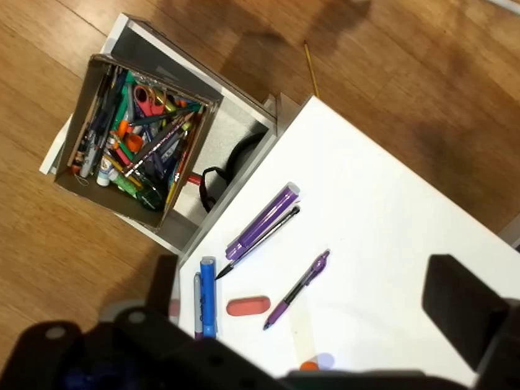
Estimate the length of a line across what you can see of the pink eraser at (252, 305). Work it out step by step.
Physical size ≈ 6.0 cm
Opposite edges: (225, 309), (270, 303)
Size in the image = √((270 - 225)² + (309 - 303)²) = 45 px
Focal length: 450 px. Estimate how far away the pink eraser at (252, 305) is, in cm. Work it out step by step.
Depth = focal length · physical size / size in the image = 450 · 6.0 / 45 = 60.0 cm
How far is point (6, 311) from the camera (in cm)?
158.1
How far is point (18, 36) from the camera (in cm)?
123.3
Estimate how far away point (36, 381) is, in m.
0.09
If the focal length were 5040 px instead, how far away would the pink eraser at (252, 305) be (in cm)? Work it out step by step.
Depth = focal length · physical size / size in the image = 5040 · 6.0 / 45 = 672.0 cm
